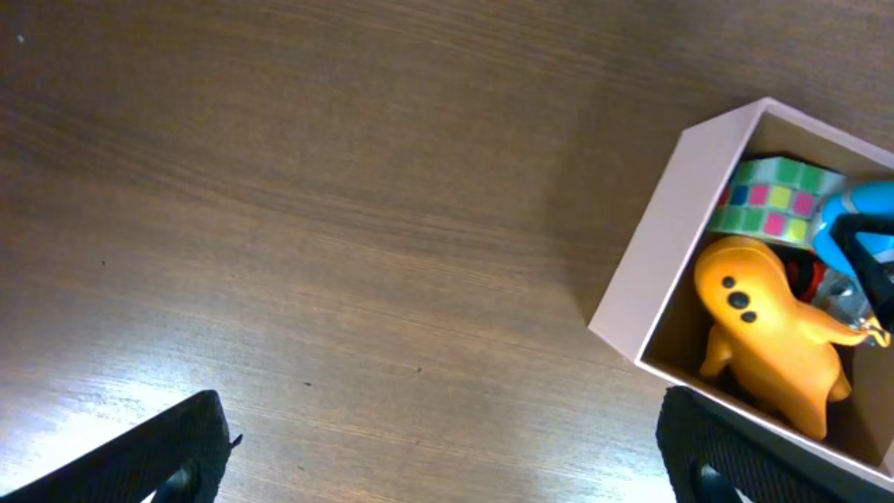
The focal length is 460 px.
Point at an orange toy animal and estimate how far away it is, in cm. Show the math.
Pixel: (768, 329)
Edges: (694, 283), (850, 389)
Size in the image = sqrt((850 - 694)**2 + (389 - 283)**2) = 189 px
Actual size ~ 13.1 cm
Distance from the camera = focal length * actual size / size in the image = 460 * 13.1 / 189 = 31.9 cm
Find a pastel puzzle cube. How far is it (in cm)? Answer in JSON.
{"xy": [775, 199], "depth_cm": 32.6}
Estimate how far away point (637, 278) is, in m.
0.342
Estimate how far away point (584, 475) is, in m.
0.400
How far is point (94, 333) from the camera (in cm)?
40.4
